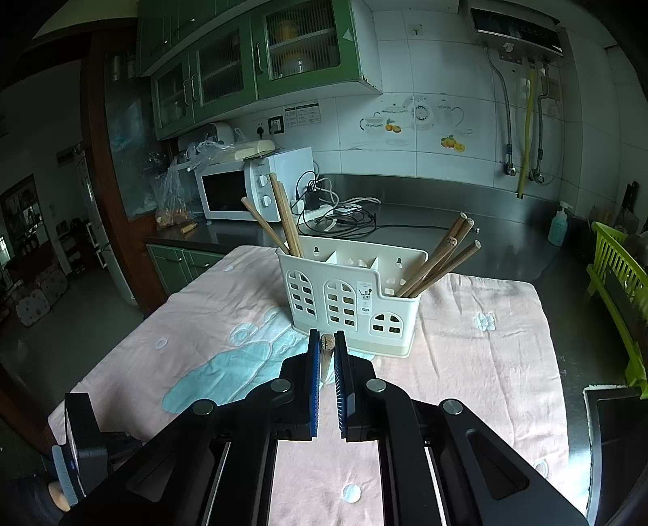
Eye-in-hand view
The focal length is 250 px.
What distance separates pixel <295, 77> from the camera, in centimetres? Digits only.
59.7
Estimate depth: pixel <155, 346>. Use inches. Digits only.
14.9
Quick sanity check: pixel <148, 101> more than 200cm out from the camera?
no
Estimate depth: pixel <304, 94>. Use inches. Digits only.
28.9
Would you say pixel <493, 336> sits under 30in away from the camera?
yes
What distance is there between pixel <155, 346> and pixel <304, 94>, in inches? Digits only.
35.6
